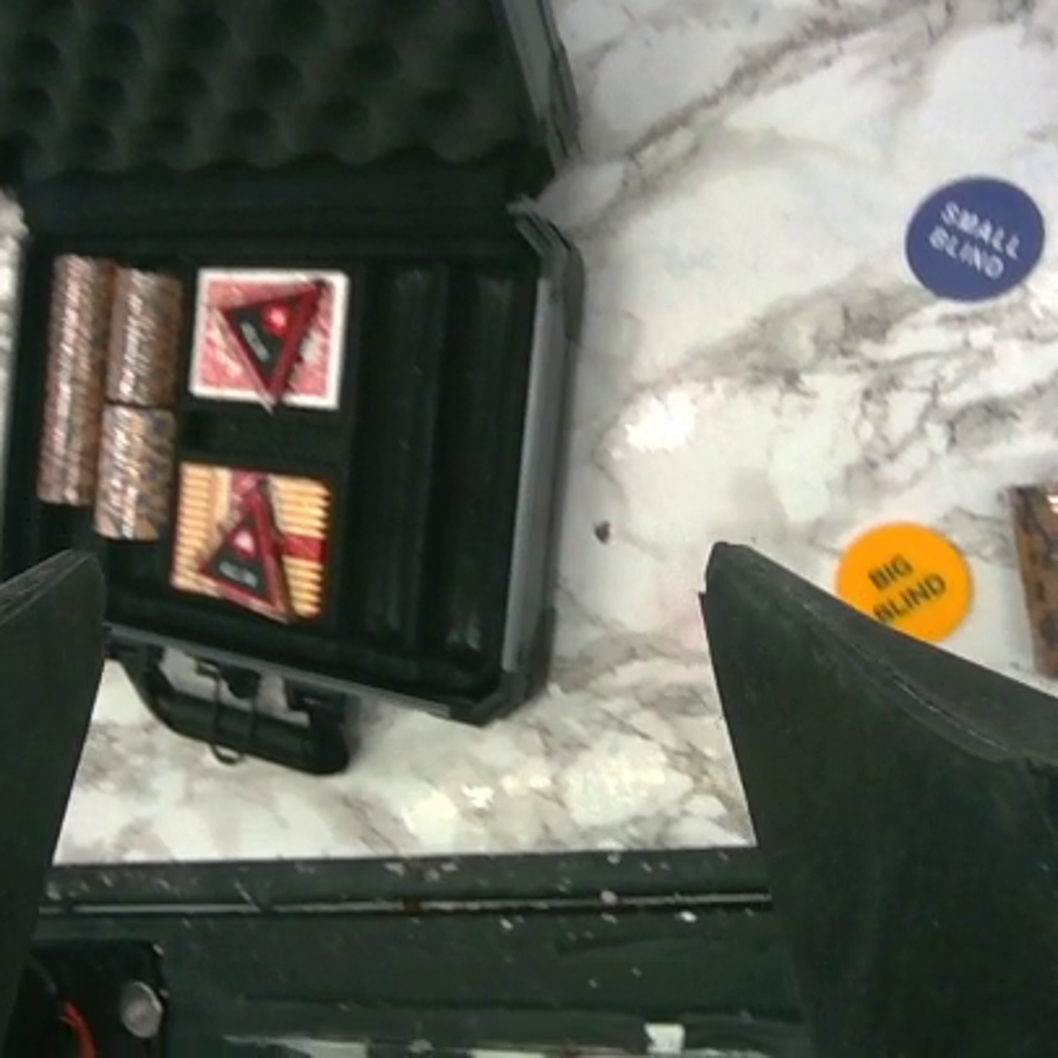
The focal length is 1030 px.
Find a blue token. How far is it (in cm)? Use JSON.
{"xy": [975, 230], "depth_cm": 38.9}
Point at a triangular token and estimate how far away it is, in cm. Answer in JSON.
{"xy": [269, 327], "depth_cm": 50.4}
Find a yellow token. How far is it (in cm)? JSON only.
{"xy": [908, 577], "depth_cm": 39.8}
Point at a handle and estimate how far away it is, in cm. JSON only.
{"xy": [241, 733], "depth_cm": 52.3}
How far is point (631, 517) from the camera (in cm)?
45.3
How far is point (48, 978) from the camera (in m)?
0.591
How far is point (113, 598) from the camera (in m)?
0.540
